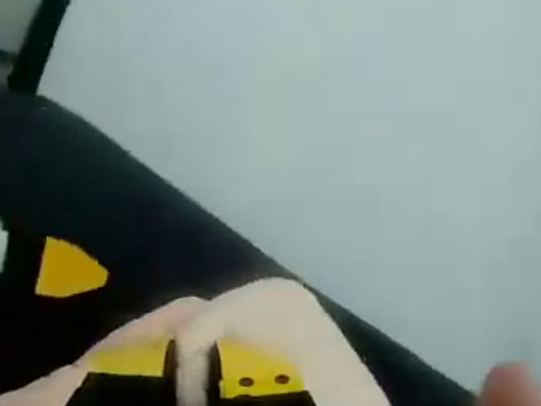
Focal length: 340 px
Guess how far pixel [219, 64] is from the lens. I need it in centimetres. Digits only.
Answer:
47.2
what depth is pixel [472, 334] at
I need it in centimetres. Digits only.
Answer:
39.9
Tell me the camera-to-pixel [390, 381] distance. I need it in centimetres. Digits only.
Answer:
32.7
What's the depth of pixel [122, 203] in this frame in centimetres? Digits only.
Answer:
37.0
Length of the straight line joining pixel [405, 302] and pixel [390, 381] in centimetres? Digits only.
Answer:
12.8
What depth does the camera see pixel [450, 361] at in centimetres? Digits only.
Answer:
41.0
